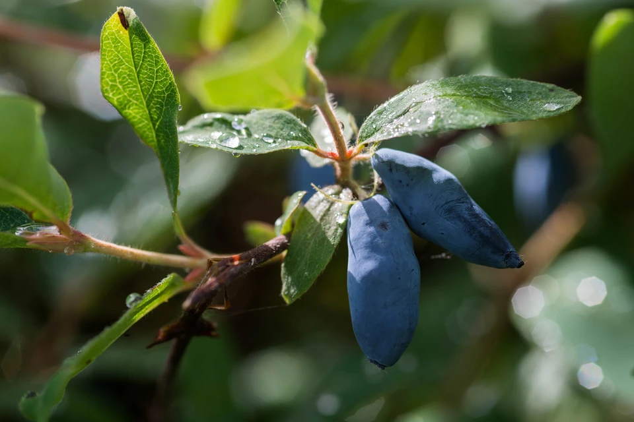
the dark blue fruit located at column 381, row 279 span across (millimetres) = 9
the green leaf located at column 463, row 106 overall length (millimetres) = 27
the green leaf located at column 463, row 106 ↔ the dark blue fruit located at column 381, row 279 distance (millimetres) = 24
